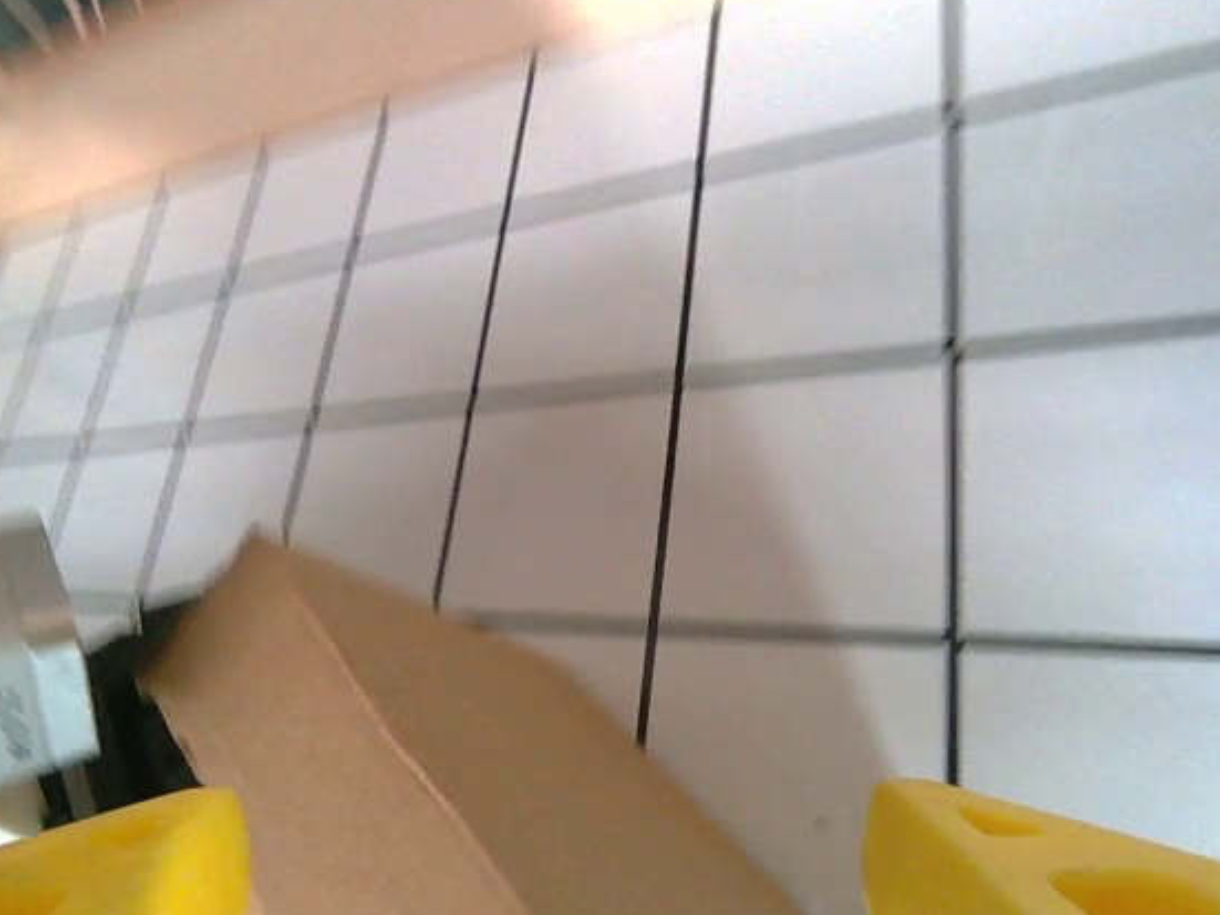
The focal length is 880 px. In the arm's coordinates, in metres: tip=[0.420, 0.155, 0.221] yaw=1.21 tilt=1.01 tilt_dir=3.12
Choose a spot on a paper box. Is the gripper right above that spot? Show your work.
Paper box: at (470, 858)
Spot straight below the gripper: (886, 898)
Offset right in the image ≈ -0.045 m
Offset up in the image ≈ 0.003 m
Image right, in the arm's axes = (cos(yaw), sin(yaw)) = (cos(1.21), sin(1.21)) = (0.353, 0.936)
Image up, in the arm's axes = (-sin(yaw), cos(yaw)) = (-0.936, 0.353)
Move = offset right × image right + offset up × image up = -0.045 × (0.353, 0.936) + 0.003 × (-0.936, 0.353) = (-0.019, -0.041) m
Target = tip + move = (0.420, 0.155) + (-0.019, -0.041) = (0.401, 0.114) m
Distance to move = √((-0.019)² + (-0.041)²) = 0.045 m
Lined up (within 0.02 m)? 0.045 ≥ 0.02, so no
